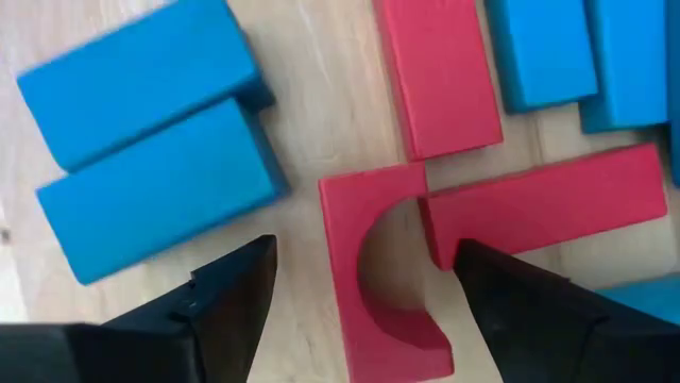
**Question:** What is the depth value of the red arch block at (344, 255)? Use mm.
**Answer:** Roughly 91 millimetres.

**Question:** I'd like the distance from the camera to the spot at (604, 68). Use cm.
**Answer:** The camera is 10.6 centimetres from the spot at (604, 68).

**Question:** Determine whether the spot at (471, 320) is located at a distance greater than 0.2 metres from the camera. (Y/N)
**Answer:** N.

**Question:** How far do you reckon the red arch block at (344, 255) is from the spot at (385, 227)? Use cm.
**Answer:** Around 2.6 centimetres, point to point.

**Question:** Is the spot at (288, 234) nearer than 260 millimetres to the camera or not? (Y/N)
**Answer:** Y.

